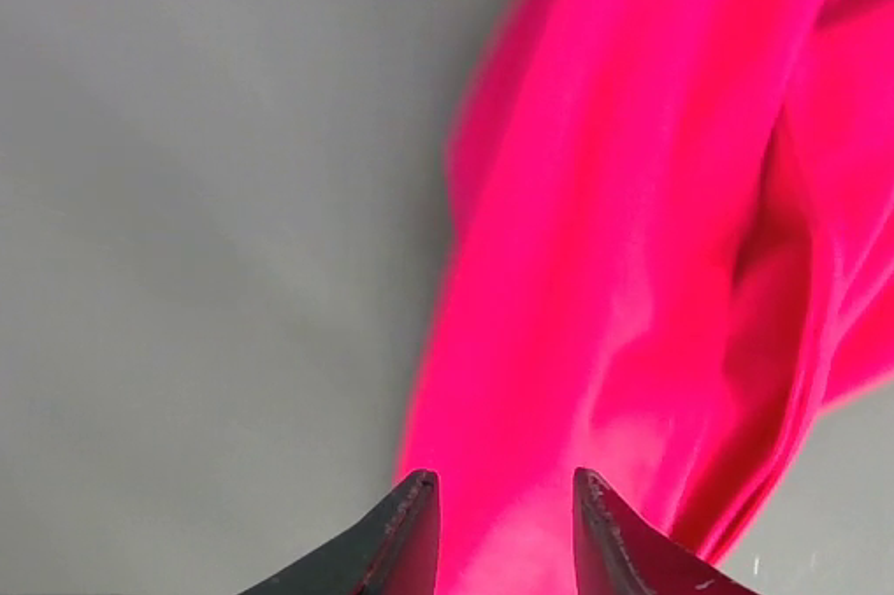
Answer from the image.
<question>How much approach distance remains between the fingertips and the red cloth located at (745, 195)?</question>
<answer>roughly 64 mm</answer>
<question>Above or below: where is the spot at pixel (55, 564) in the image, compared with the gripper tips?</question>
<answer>below</answer>
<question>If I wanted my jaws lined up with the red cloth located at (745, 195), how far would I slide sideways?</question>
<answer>58 mm right</answer>
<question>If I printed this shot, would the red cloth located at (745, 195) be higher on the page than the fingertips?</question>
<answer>yes</answer>
